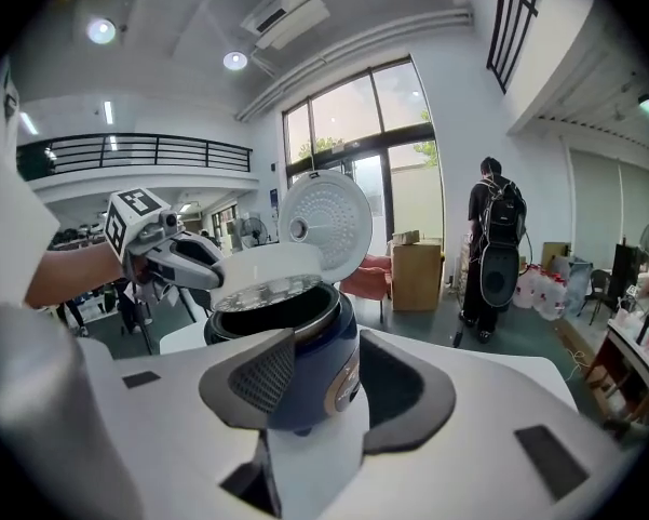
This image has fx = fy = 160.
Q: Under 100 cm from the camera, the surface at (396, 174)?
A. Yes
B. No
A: B. No
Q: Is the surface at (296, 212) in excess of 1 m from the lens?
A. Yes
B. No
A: B. No
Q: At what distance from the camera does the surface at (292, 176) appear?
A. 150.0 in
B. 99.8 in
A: A. 150.0 in
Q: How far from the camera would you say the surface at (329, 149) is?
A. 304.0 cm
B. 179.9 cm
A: A. 304.0 cm
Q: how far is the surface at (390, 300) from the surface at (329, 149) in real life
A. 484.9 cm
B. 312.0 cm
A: B. 312.0 cm
